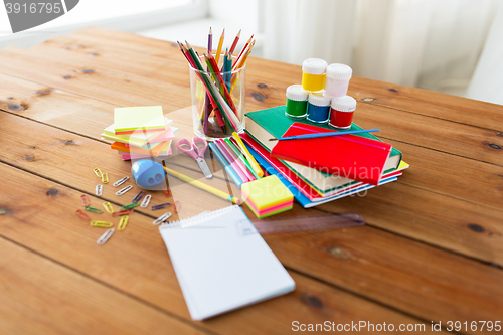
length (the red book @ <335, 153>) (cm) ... 14.5
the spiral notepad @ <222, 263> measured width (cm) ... 15.9
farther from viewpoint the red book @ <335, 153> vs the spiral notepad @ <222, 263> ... red book
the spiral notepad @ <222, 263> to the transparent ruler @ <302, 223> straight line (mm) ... 120
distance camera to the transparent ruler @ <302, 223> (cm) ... 68.4
